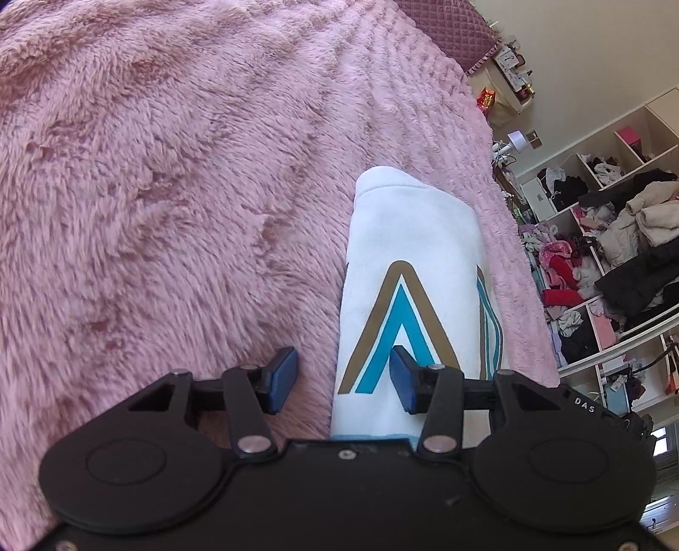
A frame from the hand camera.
Q: Where in the image do you see the folded white shirt, and how far from the camera (in cm)? It may not be in the frame, in which case answer 'None'.
A: (408, 237), 19.9 cm
Q: Does this frame include the small lamp?
A: yes
Q: Say which is more distant from the camera: point (567, 353) or point (297, 201).
A: point (567, 353)
Q: If you measured straight from the fluffy pink blanket @ (170, 191) to point (174, 69) with a ruler, what would you get? Give it in cm. It may not be in the frame, in which case answer 'None'.
A: 9.8
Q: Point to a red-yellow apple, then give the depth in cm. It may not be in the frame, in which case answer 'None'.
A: None
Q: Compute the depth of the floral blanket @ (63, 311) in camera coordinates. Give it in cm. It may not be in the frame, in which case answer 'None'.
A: None
